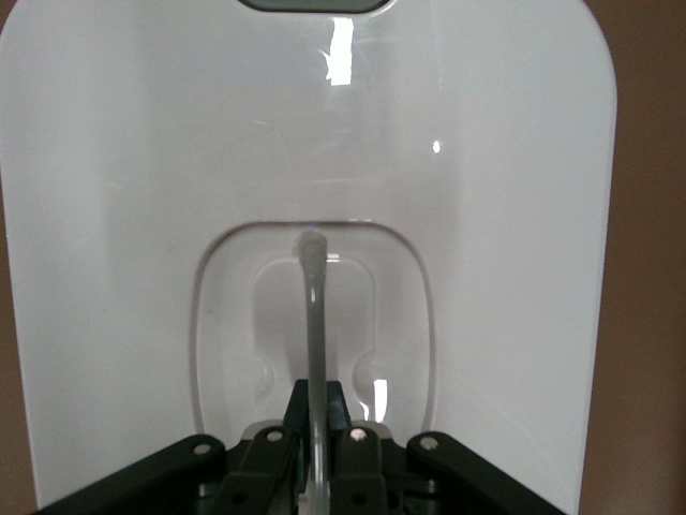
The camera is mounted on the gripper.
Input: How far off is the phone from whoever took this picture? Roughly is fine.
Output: I can't tell, because I don't see any phone.
Input: Distance of pixel x=552, y=271 from camera < 10 in?
Output: yes
Input: How far is pixel x=375, y=349 from me, looking through this camera? Roughly is fine.
Output: Approximately 6 in.
Input: How much distance separates the camera from the lid near x=161, y=215? Roughly is fine.
Output: Close to 6 in.
